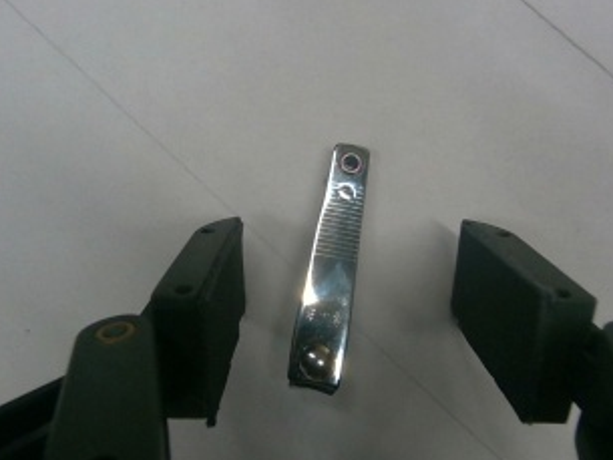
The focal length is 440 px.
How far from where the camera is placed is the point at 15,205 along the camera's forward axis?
0.111 meters

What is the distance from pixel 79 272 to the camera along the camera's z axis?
0.360ft

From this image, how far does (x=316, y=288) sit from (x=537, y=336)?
0.152 ft

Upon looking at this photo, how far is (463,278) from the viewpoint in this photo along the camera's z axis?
0.292ft

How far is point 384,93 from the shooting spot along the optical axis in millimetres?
112

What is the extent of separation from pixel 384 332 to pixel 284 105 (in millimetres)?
63

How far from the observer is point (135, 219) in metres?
0.110

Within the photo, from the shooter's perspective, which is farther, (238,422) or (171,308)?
(238,422)

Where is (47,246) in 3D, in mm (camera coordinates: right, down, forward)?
(-65, 4, 110)

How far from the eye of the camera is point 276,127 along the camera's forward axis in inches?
4.41

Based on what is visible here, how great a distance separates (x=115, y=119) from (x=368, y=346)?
0.086 m

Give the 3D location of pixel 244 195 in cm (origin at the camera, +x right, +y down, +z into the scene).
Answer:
(-1.6, -0.9, 11.1)

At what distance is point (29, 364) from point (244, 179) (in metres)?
0.070

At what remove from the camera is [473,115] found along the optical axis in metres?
0.112

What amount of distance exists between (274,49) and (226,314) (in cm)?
7.2

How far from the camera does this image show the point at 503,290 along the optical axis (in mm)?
74

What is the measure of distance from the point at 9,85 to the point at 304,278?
92mm

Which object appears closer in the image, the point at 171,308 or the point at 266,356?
the point at 171,308

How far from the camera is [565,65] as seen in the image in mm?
112

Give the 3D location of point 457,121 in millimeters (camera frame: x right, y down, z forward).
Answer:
(39, -28, 111)

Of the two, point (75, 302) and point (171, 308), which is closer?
point (171, 308)
